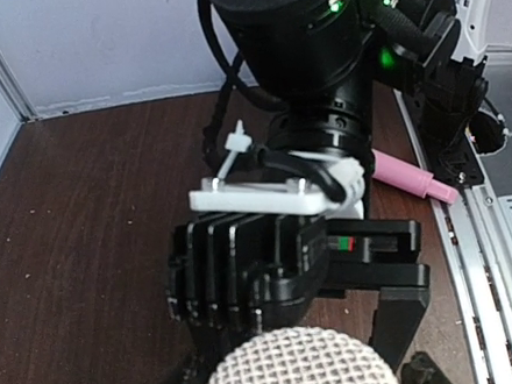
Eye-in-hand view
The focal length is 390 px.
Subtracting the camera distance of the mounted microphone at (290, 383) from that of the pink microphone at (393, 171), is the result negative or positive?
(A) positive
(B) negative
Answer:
A
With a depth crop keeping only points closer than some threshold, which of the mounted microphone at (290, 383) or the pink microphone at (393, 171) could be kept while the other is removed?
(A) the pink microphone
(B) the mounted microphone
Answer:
B
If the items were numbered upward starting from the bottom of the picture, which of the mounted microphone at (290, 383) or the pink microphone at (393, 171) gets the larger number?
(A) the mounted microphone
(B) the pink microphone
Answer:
B
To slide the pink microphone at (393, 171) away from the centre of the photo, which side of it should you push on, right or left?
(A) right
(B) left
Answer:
B
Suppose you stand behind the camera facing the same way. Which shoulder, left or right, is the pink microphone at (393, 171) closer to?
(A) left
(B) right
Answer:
B
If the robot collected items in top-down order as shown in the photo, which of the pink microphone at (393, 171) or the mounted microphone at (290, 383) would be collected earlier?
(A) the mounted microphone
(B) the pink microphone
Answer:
B
